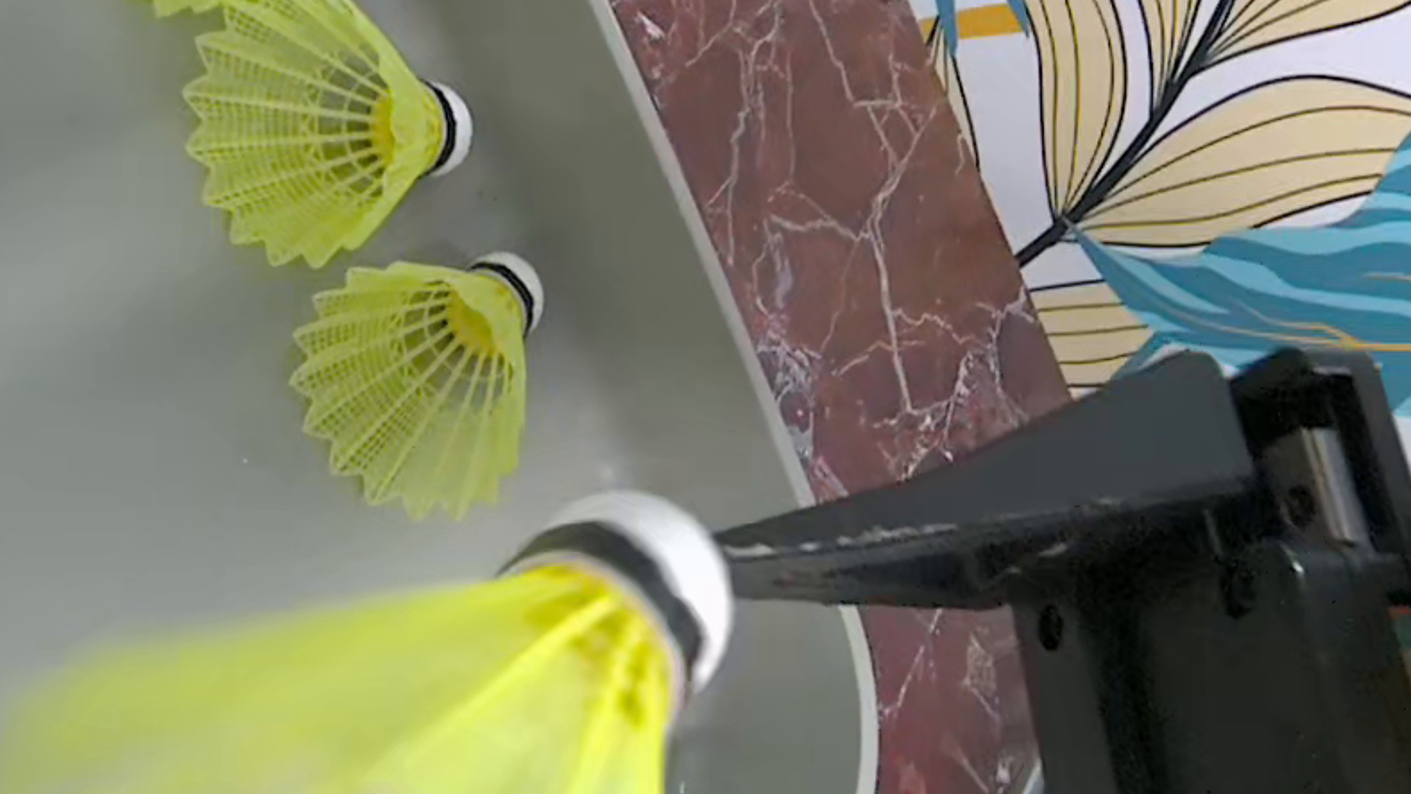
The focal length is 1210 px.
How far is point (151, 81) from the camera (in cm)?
30.7
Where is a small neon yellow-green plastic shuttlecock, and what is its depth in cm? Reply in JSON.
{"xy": [416, 339], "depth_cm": 34.0}
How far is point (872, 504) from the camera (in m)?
0.170
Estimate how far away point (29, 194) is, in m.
0.279
